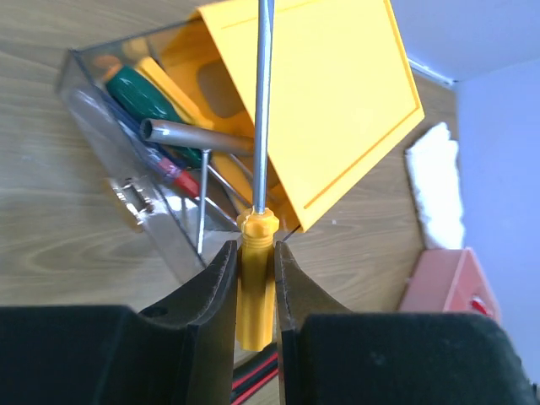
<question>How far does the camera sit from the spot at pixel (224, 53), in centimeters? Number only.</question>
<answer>20.6</answer>
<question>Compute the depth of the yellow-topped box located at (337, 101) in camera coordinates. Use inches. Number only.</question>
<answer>11.0</answer>
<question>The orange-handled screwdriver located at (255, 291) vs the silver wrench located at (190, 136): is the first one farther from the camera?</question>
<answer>no</answer>
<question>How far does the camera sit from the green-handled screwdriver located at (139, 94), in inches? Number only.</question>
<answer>8.4</answer>
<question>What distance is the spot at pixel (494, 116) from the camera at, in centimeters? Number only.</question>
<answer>77.7</answer>
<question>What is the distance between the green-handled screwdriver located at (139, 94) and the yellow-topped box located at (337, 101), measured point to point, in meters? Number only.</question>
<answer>0.158</answer>
